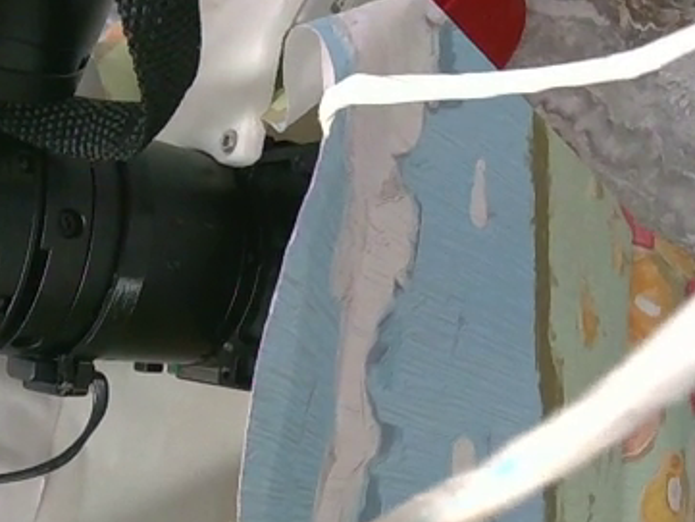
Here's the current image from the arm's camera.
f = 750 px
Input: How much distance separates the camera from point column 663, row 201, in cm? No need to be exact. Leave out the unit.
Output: 36
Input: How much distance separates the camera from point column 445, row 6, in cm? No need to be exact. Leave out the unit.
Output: 40
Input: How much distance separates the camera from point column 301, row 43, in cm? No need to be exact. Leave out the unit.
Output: 19
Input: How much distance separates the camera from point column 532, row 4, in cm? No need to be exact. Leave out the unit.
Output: 45
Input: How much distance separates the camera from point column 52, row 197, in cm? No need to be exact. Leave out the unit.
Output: 15
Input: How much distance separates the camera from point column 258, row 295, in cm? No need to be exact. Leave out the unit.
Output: 18
